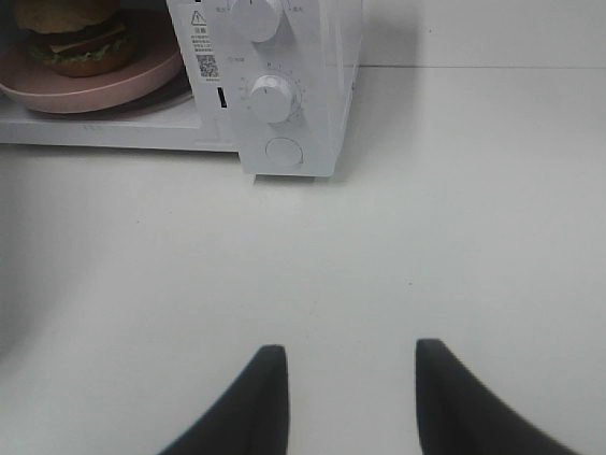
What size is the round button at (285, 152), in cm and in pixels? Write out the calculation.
Physical size ≈ 3.4 cm
Edges: (267, 152), (302, 152)
Size in the image = 302 - 267 = 35 px
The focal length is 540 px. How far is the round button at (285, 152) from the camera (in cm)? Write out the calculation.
Distance = focal length · physical size / size in the image = 540 · 3.4 / 35 = 52.5 cm
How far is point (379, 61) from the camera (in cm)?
70.1
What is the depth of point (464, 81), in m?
0.659
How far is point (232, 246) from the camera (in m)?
0.489
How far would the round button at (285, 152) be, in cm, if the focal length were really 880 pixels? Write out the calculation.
Distance = focal length · physical size / size in the image = 880 · 3.4 / 35 = 85.5 cm
